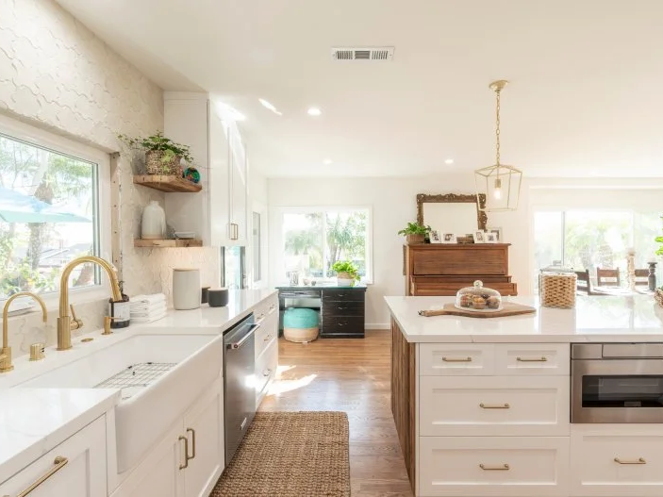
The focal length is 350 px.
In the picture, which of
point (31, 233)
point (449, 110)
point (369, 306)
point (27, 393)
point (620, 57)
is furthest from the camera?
point (369, 306)

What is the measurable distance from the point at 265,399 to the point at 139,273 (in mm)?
1482

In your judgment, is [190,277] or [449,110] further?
[449,110]

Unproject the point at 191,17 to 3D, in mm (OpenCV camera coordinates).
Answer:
(-688, -1144, 1750)

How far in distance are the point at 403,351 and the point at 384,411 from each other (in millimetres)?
957

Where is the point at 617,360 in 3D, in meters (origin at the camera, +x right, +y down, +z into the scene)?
(1.34, 0.53, 1.57)

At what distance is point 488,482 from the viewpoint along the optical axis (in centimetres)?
163

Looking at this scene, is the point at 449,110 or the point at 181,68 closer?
the point at 181,68

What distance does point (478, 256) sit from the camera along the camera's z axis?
4.57 m

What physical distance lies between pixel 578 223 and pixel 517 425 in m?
5.59

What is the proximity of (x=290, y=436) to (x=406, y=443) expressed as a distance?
0.87 meters

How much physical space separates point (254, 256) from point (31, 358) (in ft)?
12.7

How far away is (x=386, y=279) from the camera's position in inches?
216

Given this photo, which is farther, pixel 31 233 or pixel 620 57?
pixel 620 57

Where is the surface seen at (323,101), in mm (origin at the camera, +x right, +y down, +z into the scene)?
(-55, -1143, 2706)

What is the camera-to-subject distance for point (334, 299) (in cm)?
501

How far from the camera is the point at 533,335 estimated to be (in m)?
1.59

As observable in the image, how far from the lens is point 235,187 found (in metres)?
3.02

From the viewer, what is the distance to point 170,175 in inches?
87.0

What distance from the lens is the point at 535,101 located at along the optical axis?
8.64 ft

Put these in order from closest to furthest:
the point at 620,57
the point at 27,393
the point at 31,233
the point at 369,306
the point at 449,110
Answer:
the point at 27,393 → the point at 31,233 → the point at 620,57 → the point at 449,110 → the point at 369,306

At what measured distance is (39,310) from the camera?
1560 mm

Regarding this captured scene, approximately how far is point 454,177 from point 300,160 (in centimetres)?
249
